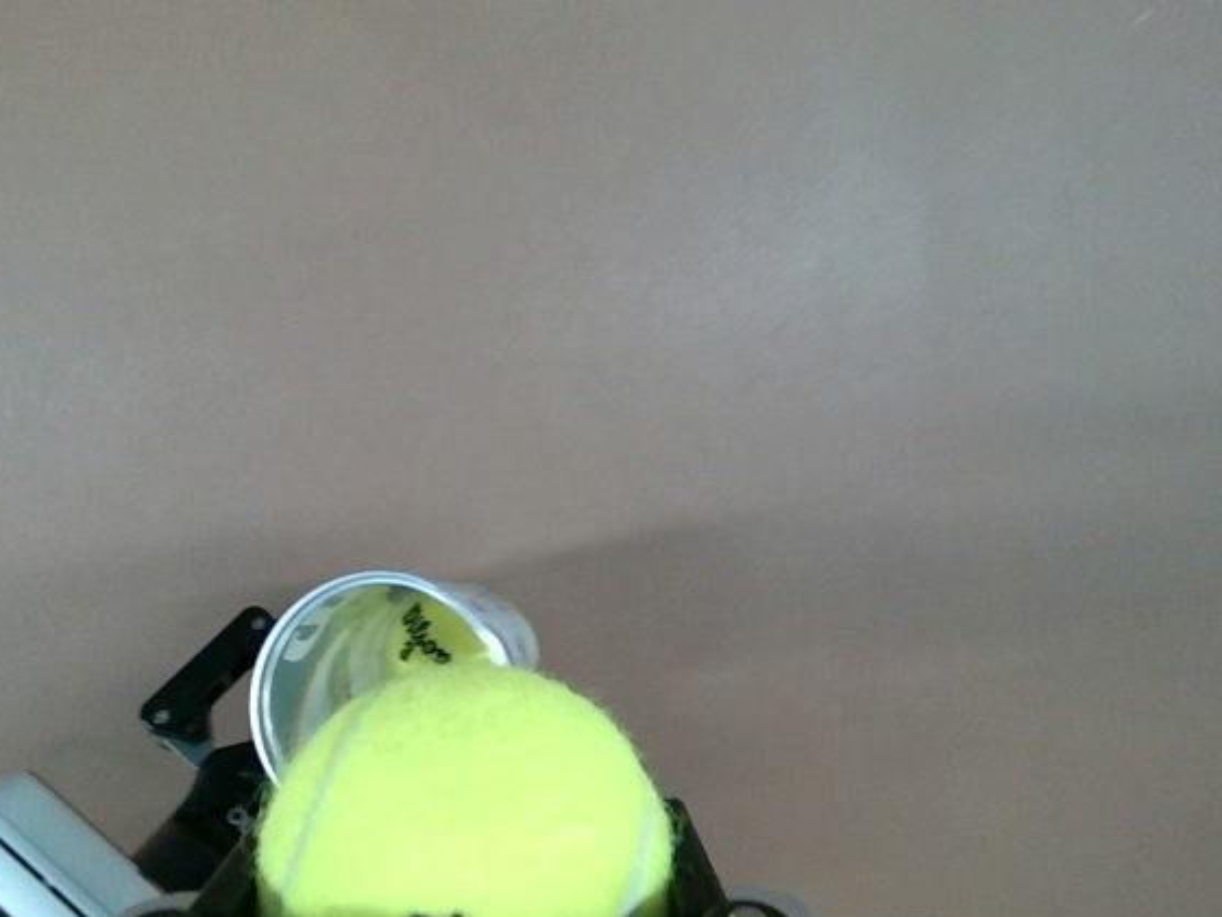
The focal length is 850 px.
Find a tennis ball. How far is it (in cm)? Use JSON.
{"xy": [465, 859], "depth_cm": 11.0}
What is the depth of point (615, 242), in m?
0.42
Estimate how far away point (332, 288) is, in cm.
42.3
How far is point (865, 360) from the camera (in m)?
0.43
